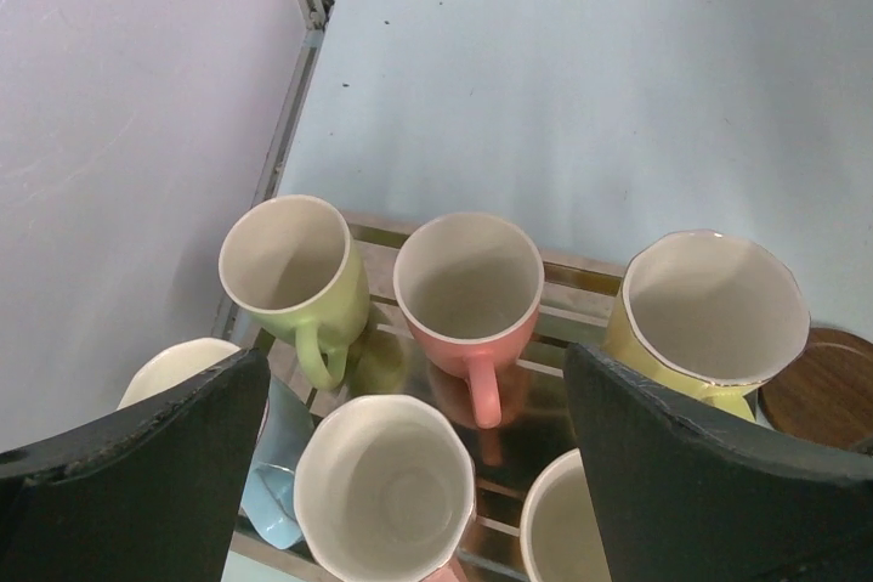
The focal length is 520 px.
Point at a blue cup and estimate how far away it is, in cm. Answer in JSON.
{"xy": [288, 425], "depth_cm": 27.9}
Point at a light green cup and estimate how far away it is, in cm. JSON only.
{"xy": [292, 270], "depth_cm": 37.3}
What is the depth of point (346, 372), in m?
0.380
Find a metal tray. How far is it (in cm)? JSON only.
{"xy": [516, 448], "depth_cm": 33.9}
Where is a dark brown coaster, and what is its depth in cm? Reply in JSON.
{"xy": [845, 391], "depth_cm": 32.4}
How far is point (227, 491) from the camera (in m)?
0.118
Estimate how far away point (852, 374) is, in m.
0.328
